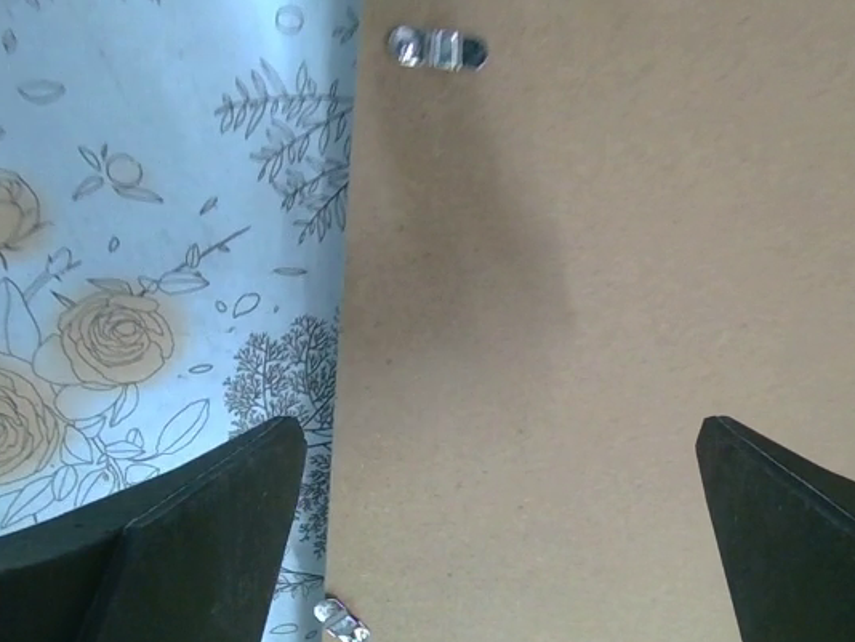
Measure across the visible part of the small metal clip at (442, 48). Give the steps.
Physical size ≈ 2.3 cm
Opposite edges: (390, 45), (488, 52)
Apparent size = √((488 - 390)² + (52 - 45)²) = 98 px
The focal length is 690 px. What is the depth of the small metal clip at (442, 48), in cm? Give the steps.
Depth = focal length × physical size / apparent size = 690 × 2.3 / 98 = 16.2 cm
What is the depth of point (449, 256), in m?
0.181
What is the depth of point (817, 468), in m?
0.109
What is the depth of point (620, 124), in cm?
18.5
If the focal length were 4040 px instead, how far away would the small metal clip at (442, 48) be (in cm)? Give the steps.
Depth = focal length × physical size / apparent size = 4040 × 2.3 / 98 = 94.8 cm
